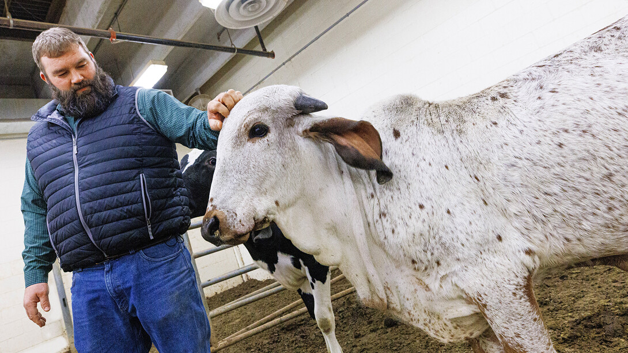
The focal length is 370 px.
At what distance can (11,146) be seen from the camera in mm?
6336

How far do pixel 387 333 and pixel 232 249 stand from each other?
590 cm

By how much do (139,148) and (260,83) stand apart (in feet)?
18.2

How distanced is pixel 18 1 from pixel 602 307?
7550mm

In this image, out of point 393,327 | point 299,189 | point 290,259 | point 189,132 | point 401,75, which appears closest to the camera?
point 299,189

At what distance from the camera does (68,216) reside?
1622 millimetres

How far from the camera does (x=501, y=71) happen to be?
3.98 m

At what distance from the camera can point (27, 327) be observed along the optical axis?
18.3 feet

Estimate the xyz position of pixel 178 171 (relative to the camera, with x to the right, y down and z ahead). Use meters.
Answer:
(-0.69, -0.02, 1.90)

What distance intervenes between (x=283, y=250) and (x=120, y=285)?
3.79 feet

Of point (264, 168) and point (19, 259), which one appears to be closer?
point (264, 168)

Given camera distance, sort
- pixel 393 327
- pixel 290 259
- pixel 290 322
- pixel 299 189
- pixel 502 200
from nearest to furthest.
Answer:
pixel 502 200 → pixel 299 189 → pixel 290 259 → pixel 393 327 → pixel 290 322

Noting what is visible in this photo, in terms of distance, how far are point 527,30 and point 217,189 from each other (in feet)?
12.4

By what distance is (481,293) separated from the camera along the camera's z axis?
118 cm

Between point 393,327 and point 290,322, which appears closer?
point 393,327

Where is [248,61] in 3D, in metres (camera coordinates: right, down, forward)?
(-1.27, -2.23, 7.24)

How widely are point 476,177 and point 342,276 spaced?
320 centimetres

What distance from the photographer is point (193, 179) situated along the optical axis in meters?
3.24

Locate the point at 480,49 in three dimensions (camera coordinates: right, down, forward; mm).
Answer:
(1848, -1411, 4121)

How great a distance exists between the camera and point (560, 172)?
46.6 inches

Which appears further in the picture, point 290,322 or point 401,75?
point 401,75

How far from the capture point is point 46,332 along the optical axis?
18.7 feet

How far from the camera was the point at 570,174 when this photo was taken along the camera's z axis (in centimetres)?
118
